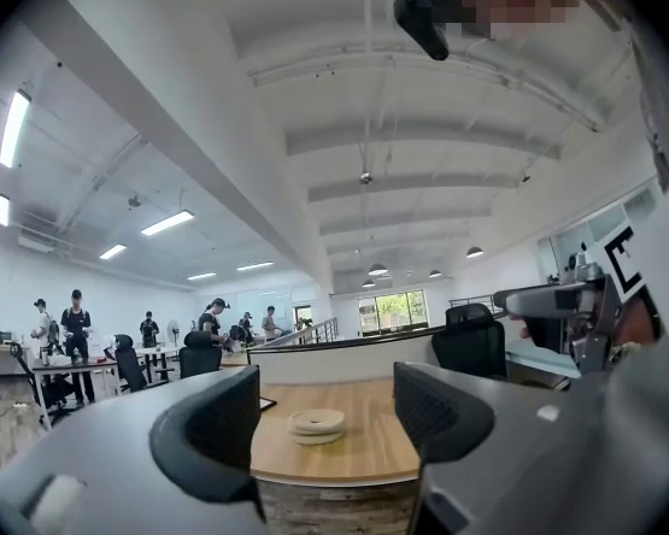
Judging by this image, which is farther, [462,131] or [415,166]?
[415,166]

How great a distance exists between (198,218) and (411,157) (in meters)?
4.636

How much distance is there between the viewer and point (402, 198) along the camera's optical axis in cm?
431.0

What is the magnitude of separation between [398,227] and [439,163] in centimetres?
237.6

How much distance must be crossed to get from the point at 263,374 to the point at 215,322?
1.525m

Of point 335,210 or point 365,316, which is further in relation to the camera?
point 365,316

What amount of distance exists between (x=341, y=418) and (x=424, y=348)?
32.79 inches

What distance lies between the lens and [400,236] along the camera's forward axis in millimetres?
5953

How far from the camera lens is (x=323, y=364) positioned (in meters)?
1.152

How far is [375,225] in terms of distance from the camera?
5.140 m

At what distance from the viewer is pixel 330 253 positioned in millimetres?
6060

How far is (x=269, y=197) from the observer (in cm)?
177.8

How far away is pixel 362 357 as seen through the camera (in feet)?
3.752

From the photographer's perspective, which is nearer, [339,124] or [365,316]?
[339,124]

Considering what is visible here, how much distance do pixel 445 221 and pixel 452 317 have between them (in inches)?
207.85

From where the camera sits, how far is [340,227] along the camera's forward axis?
5180 millimetres

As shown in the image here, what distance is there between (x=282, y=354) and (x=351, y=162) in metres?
3.242

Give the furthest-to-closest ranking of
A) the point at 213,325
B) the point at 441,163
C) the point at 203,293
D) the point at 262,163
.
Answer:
the point at 203,293 > the point at 441,163 > the point at 213,325 > the point at 262,163

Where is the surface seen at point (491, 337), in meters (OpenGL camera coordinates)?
(1.068, -0.460, -0.959)

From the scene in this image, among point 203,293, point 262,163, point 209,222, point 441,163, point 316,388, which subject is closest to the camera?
point 316,388

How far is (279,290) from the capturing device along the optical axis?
5.514 m

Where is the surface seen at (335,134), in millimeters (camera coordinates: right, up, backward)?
(25, 1968, -2378)

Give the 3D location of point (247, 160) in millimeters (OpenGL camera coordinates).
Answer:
(-719, 908, -1336)
